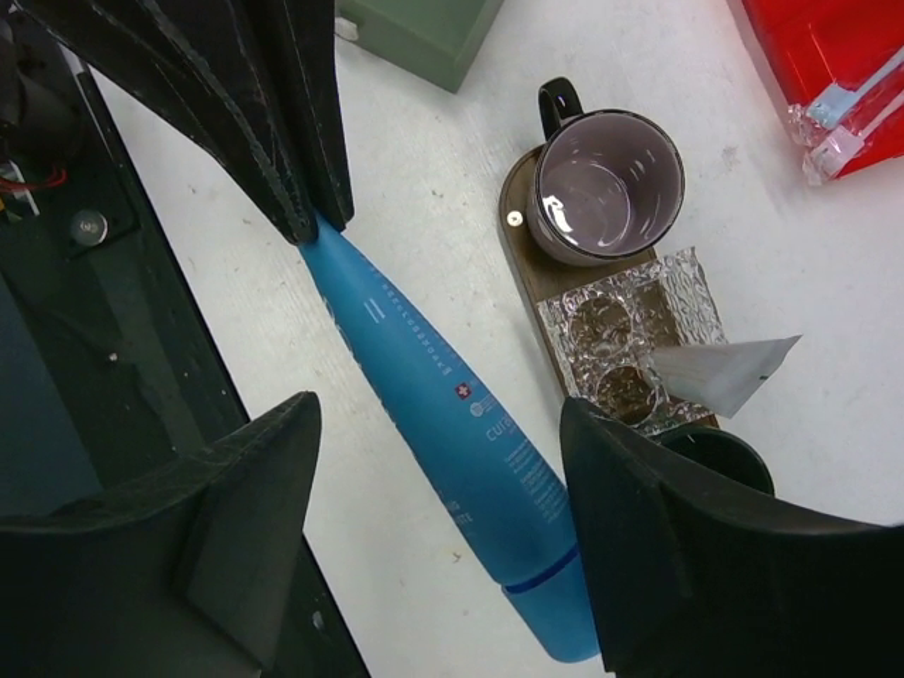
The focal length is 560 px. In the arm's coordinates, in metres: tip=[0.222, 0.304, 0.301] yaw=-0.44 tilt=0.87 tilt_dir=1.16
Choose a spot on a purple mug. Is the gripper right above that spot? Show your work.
Purple mug: at (608, 197)
Spot straight below the gripper: (438, 407)
Offset right in the image ≈ 0.113 m
Offset up in the image ≈ 0.124 m
Image right, in the arm's axes = (cos(yaw), sin(yaw)) = (cos(-0.44), sin(-0.44)) = (0.905, -0.426)
Image up, in the arm's axes = (-sin(yaw), cos(yaw)) = (0.426, 0.905)
Move = offset right * image right + offset up * image up = 0.113 * (0.905, -0.426) + 0.124 * (0.426, 0.905) = (0.155, 0.064) m
Target = tip + move = (0.222, 0.304) + (0.155, 0.064) = (0.377, 0.368) m
Length of the move = sqrt(0.155^2 + 0.064^2) = 0.168 m
Lined up (within 0.02 m)? 0.168 >= 0.02, so no
